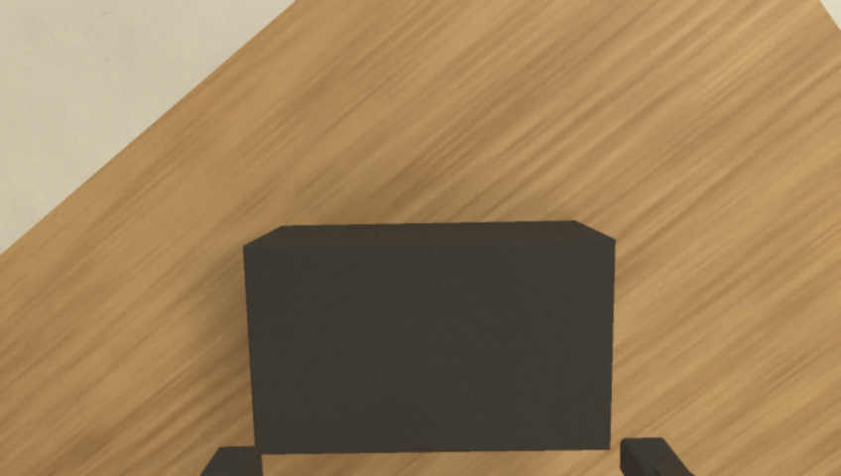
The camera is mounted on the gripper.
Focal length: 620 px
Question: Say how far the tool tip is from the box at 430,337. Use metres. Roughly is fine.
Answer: It's 0.07 metres.

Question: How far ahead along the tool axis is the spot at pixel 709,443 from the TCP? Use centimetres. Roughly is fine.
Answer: Looks like 13 centimetres.

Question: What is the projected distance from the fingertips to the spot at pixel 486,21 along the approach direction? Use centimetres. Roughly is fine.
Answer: Close to 13 centimetres.

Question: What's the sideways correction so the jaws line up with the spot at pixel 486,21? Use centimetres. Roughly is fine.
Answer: Estimate: 2 centimetres to the right.

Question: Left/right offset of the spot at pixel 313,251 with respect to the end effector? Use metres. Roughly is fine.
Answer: 0.04 metres to the left, approximately.

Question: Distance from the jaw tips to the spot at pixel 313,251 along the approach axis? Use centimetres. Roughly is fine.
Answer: About 7 centimetres, forward only.

